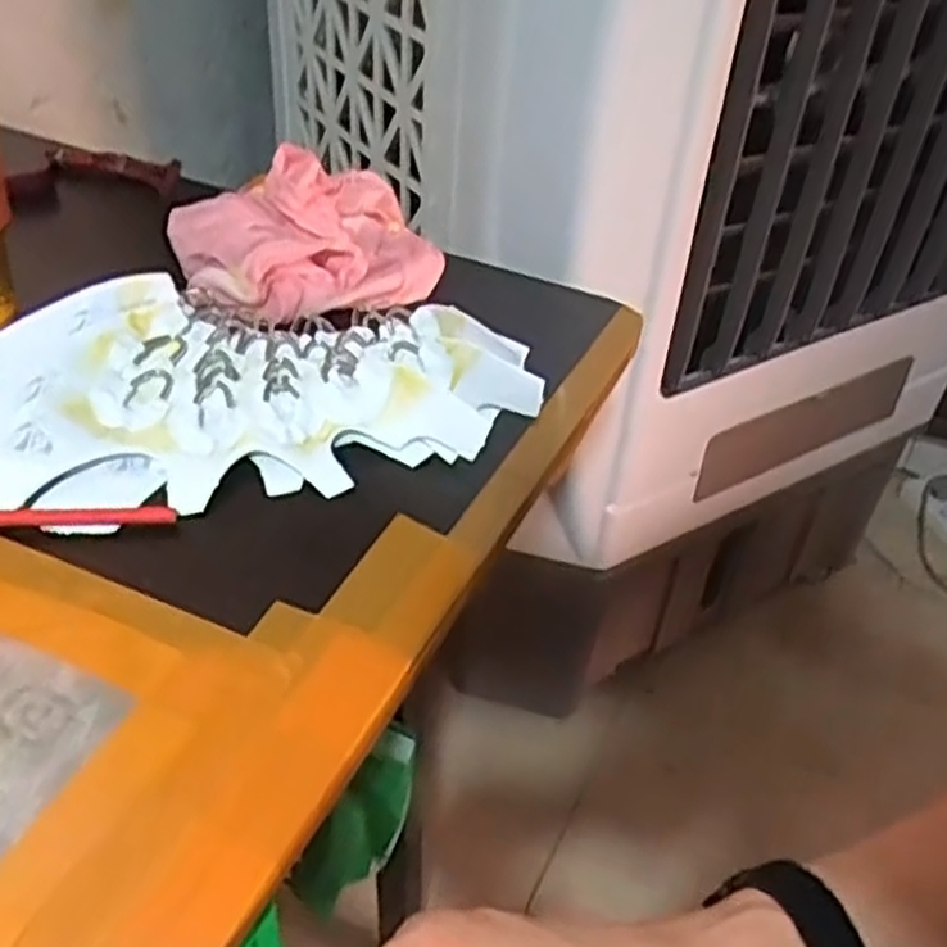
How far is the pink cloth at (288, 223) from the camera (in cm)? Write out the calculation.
Edge pixels: (186, 289), (441, 250)
Real size ≈ 14.6 cm
Size in pixels = √((441 - 186)² + (289 - 250)²) = 258 px
Focal length ≈ 940 px
Distance = focal length · real size / size in pixels = 940 · 14.6 / 258 = 53.2 cm
